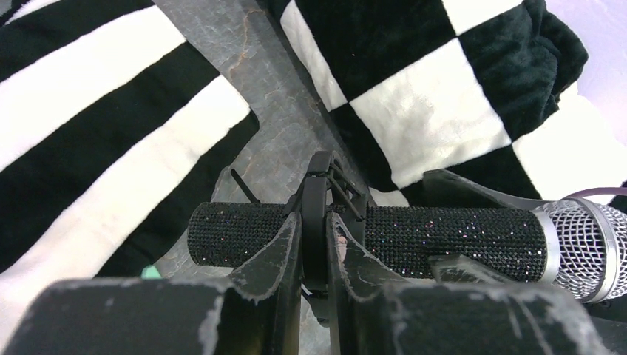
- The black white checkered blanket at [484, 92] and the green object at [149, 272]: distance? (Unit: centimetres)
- Somewhere around 40.6 centimetres.
